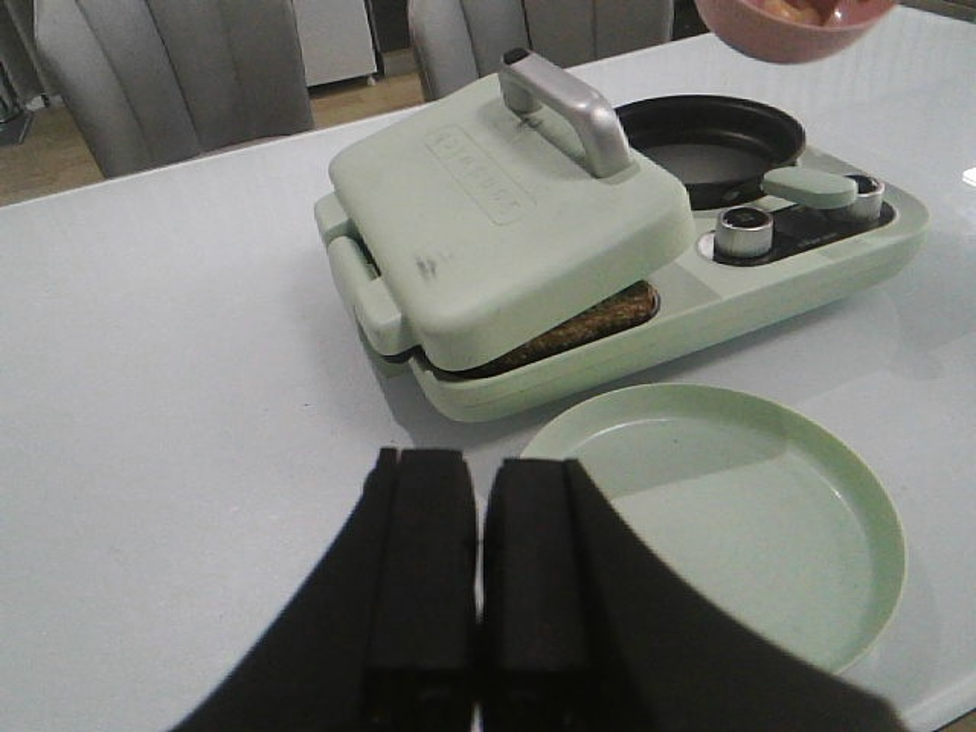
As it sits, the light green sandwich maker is 163mm tall.
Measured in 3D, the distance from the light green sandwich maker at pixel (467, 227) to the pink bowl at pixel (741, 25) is 205mm.
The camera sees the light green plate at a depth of 379mm.
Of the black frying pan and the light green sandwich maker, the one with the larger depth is the black frying pan.
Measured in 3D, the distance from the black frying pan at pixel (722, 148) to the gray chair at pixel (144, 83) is 1351mm.
